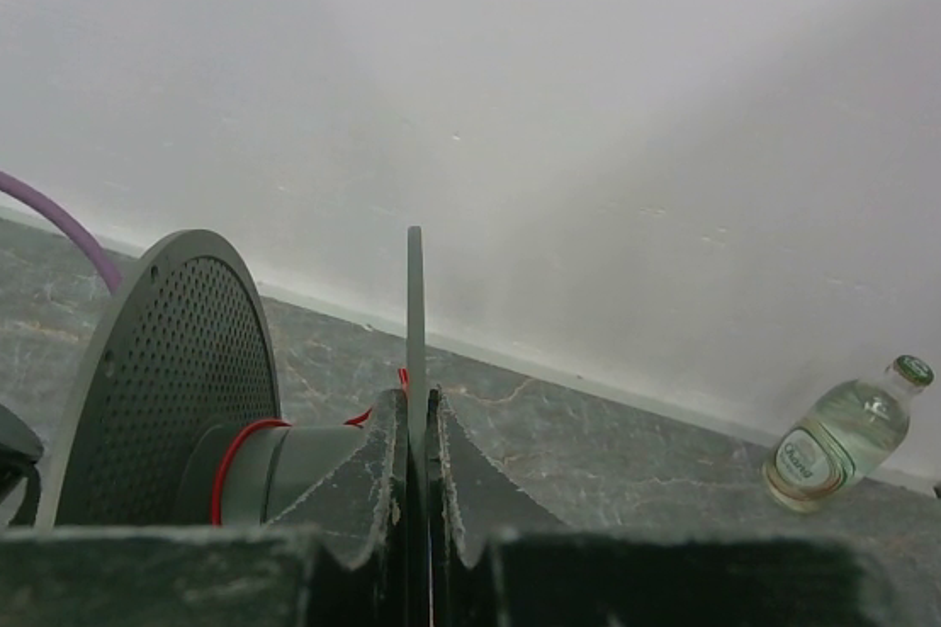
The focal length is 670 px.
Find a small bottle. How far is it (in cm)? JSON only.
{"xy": [858, 422], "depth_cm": 52.3}
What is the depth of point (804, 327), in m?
0.591
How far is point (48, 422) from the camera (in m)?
0.498
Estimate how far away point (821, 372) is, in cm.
62.0
